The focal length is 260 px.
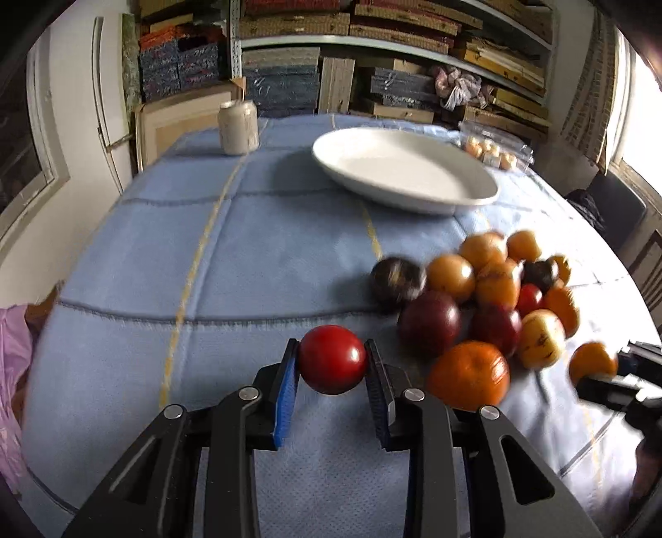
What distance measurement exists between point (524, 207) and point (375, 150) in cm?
26.9

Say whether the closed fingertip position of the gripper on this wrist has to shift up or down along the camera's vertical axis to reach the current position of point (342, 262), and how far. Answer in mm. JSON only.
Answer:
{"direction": "up", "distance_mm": 50}

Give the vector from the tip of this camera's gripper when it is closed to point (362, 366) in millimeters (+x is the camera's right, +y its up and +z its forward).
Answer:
(13, -1, -26)

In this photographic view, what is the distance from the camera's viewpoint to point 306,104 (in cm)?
111.2

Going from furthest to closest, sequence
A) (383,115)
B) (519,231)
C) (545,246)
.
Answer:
(383,115) → (545,246) → (519,231)

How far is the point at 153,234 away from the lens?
218mm

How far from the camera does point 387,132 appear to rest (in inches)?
14.94

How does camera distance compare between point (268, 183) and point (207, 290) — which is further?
point (268, 183)

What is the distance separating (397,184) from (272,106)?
3.954 feet

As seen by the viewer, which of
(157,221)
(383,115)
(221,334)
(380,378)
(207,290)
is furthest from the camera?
(383,115)

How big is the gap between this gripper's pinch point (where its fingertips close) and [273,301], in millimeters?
66

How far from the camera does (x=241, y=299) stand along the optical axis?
0.577 ft

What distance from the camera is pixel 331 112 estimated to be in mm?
1167

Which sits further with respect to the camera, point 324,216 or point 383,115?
point 383,115

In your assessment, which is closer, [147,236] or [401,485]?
[401,485]

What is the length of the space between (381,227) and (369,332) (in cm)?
11.7

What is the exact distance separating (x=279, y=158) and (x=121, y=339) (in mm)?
321

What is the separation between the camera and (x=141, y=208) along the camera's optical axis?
24.8 centimetres

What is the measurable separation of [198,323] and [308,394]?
3.57 inches

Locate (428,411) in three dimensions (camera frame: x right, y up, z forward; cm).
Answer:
(3.0, -4.0, 6.7)

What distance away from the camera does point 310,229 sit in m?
0.23

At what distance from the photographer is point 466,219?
26.5cm

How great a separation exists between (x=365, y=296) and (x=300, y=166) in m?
0.23

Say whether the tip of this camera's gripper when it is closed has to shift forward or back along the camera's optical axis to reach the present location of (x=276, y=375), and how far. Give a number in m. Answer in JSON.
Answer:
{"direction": "back", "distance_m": 0.041}

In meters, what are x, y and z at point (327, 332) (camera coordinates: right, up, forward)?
(-0.002, -0.022, 0.108)

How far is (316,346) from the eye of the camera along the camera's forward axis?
0.10 m

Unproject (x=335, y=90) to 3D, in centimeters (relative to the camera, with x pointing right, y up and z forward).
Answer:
(1.5, 101.3, 107.0)
